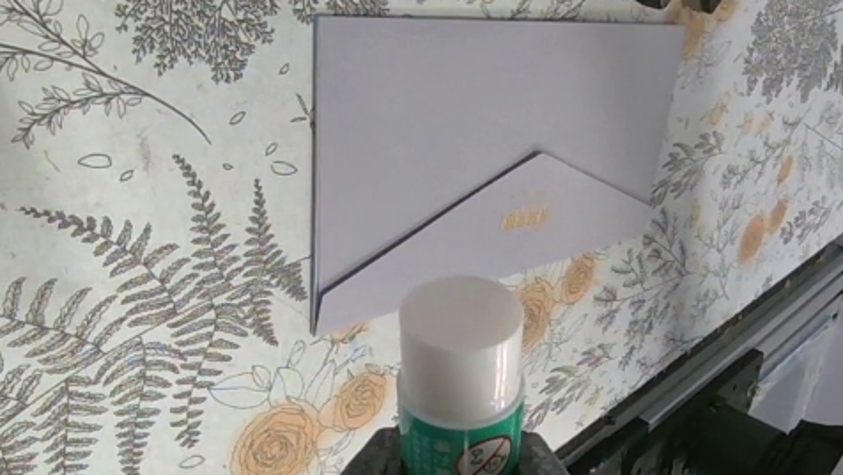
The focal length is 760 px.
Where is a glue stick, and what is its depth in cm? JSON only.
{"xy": [463, 311], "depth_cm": 10.9}
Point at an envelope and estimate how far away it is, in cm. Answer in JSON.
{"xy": [489, 119], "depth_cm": 30.4}
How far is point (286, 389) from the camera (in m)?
0.28
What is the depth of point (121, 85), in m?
0.20
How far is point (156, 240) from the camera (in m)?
0.22
